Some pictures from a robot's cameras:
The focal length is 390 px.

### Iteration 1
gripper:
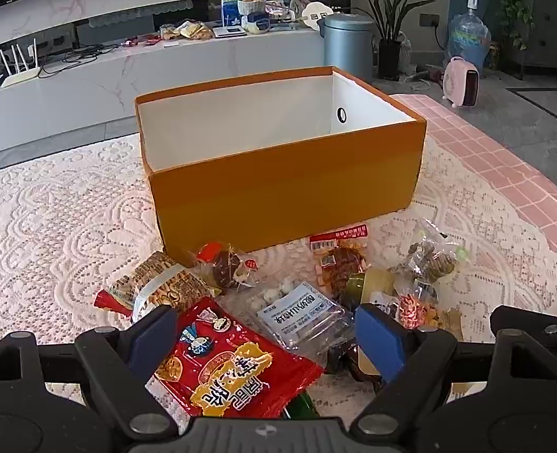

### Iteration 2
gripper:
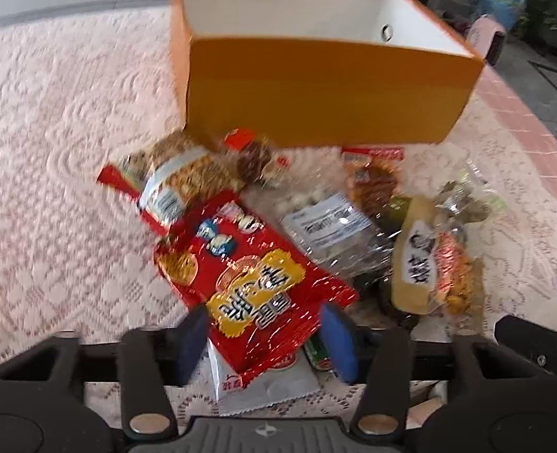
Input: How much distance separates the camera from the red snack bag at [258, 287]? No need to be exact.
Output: 226mm.
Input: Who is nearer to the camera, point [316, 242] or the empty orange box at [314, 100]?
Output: Point [316, 242].
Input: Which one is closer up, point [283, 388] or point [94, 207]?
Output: Point [283, 388].
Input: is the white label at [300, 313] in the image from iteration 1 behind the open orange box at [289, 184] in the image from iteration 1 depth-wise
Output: No.
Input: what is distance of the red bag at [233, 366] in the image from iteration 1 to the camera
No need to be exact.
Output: 258mm.
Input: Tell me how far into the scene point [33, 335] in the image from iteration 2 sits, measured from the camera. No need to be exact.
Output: 214mm.
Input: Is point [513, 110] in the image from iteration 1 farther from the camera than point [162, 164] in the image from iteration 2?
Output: Yes.
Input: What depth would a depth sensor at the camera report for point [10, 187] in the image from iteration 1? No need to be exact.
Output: 517mm.
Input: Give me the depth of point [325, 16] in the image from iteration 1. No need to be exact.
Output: 1621mm.
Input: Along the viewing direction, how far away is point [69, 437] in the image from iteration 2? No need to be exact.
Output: 52mm.
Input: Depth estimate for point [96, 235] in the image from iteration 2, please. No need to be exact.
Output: 271mm.
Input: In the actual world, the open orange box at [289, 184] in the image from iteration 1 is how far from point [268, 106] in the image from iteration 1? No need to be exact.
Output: 213mm.
